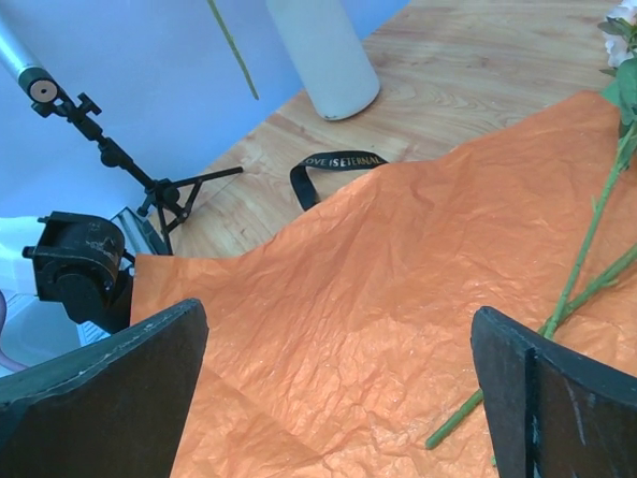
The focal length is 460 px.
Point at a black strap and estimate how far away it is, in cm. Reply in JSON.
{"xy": [348, 160], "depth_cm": 56.6}
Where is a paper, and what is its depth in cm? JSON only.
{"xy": [446, 235], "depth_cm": 43.2}
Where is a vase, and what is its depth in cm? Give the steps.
Location: (320, 38)
Edges: (294, 65), (357, 35)
Apparent span = √((357 − 294)² + (65 − 35)²) = 70 px
Actual span ≈ 9.1 cm
Depth = focal length × actual span / apparent span = 460 × 9.1 / 70 = 59.8 cm
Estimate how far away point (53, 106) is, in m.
0.490
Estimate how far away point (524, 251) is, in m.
0.385
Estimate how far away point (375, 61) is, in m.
0.735
